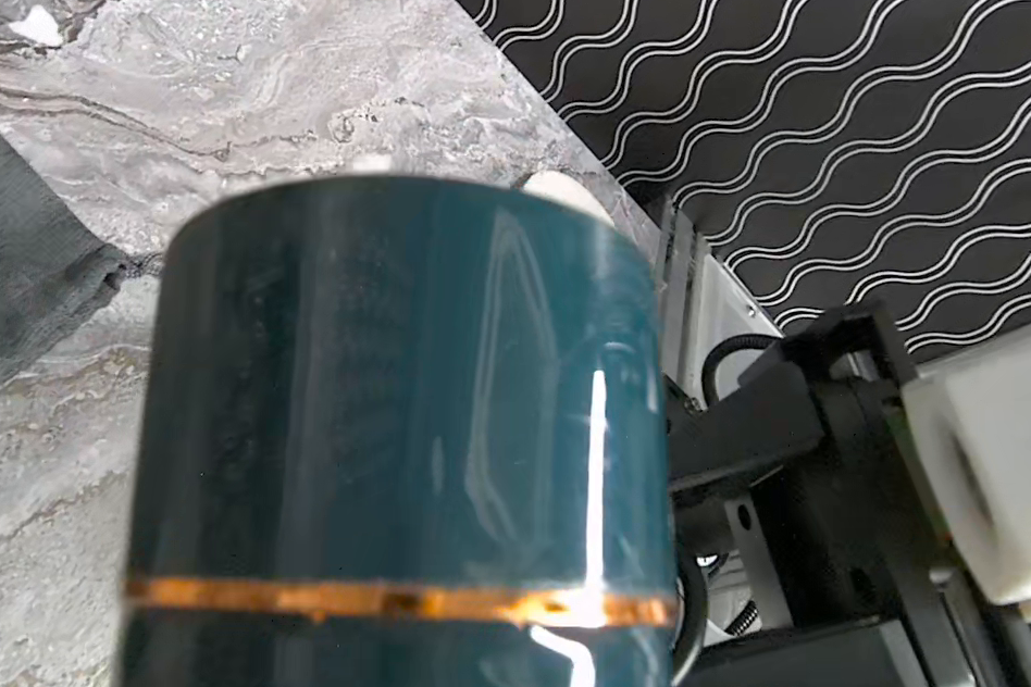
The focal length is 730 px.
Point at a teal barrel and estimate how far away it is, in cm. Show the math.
Location: (396, 365)
Edge pixels: (124, 628), (671, 627)
Apparent size = sqrt((671 - 124)**2 + (628 - 627)**2) = 547 px
True size ~ 6.0 cm
Depth = focal length * true size / apparent size = 730 * 6.0 / 547 = 8.0 cm
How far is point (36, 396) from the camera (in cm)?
26.9
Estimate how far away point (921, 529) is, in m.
0.178
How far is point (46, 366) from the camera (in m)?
0.275
